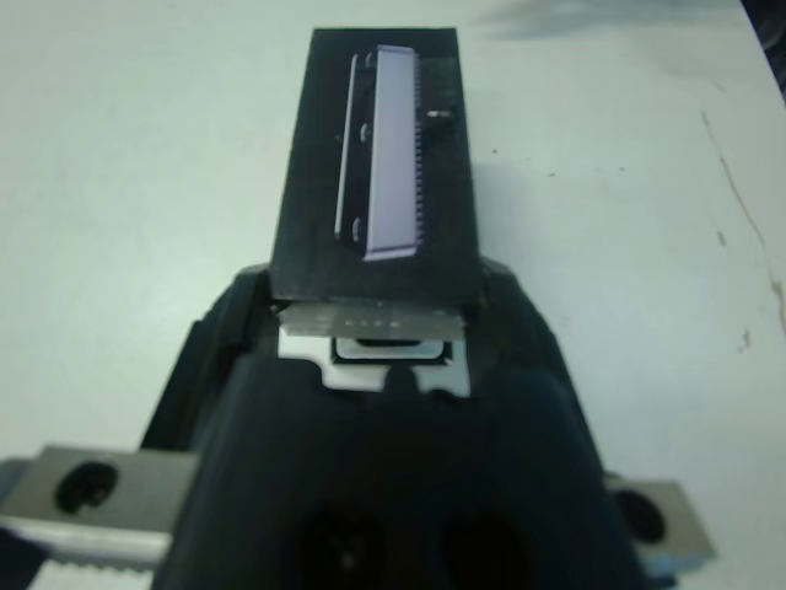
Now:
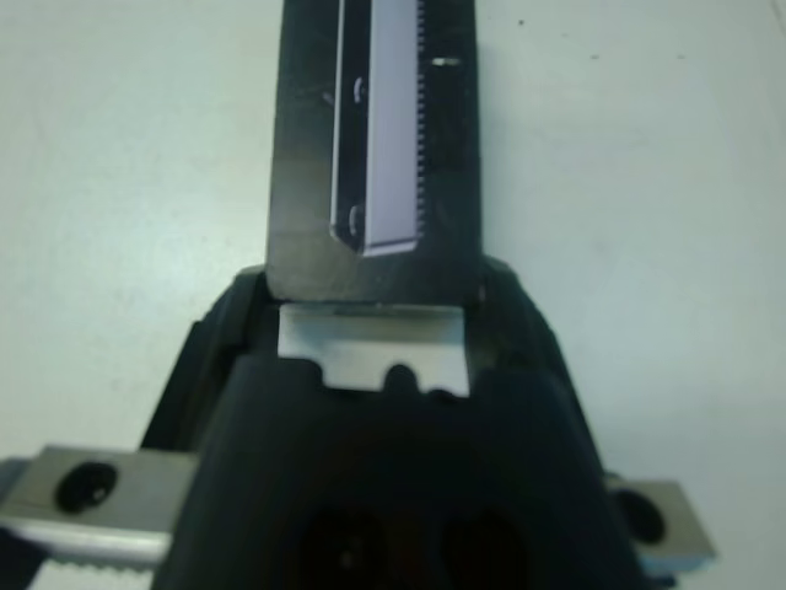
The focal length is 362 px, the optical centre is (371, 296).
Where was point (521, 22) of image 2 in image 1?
[499, 155]
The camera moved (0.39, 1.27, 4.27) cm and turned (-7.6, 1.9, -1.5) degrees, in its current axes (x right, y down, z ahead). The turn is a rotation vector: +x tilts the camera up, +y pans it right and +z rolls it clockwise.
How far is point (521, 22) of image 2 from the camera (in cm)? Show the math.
In image 1: (499, 155)
Lens distortion: small
Without the rotation = (499, 155) rotated by (7.6, -1.9, 1.5) degrees = (498, 102)
Disparity in y = 102 − 22 = 80 px
Pixels from centre = 102 − 296 = -194 px
Depth = (focal length × move down − pixels from centre × move ahead) ÷ disparity = (362 × 1.27 − (-194) × 4.27) ÷ 80 = (459.74 − (-828.38)) ÷ 80 = 1288.12 ÷ 80 = 16.1 cm
